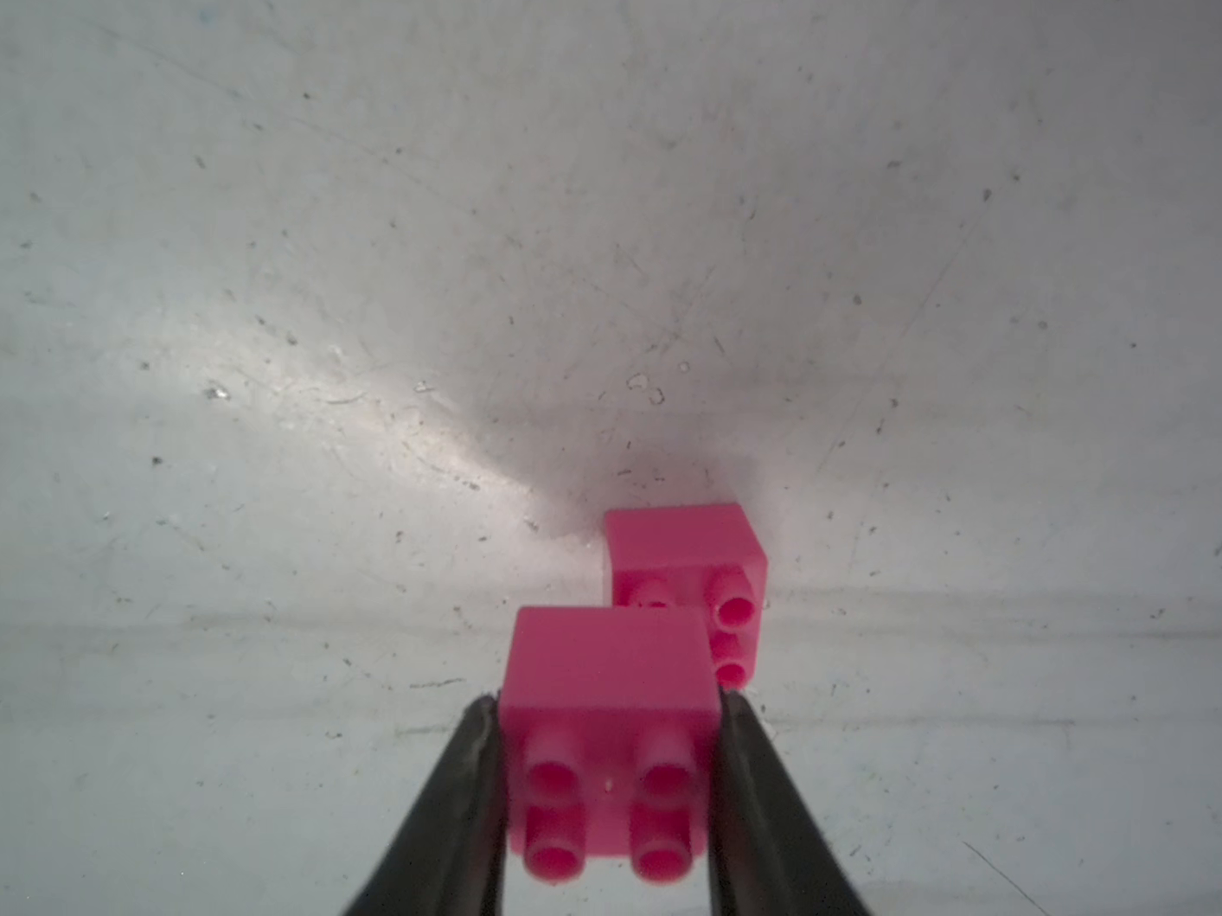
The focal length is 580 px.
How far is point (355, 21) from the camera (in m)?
0.092
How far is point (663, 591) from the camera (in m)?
0.112
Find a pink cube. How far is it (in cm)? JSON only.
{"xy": [607, 694], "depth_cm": 8.1}
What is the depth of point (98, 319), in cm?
10.4
